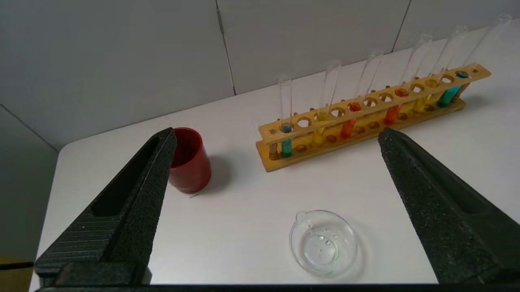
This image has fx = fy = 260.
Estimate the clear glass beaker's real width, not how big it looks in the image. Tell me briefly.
Around 97 mm across.
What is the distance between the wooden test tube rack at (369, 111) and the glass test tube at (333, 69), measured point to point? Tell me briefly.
Just about 127 mm.
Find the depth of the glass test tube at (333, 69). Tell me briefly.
Looks like 338 mm.
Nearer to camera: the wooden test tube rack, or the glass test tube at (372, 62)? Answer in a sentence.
The glass test tube is closer to the camera.
